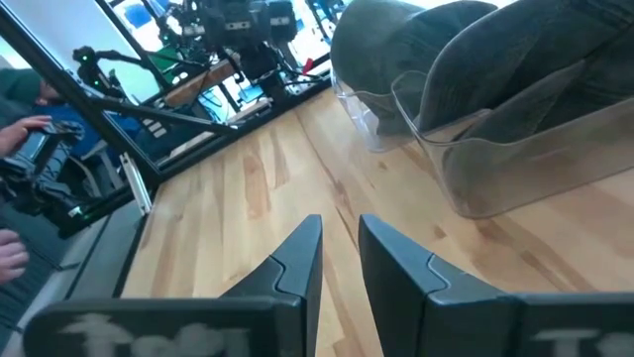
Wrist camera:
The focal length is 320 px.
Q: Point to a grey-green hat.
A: (515,68)
